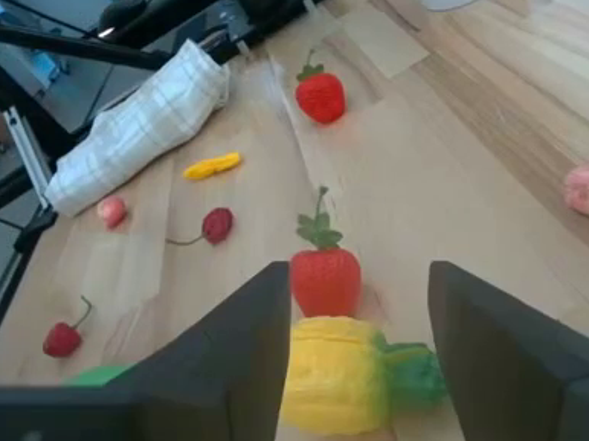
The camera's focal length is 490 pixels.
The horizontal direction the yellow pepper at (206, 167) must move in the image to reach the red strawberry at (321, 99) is right.
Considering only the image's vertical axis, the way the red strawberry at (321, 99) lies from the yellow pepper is up.
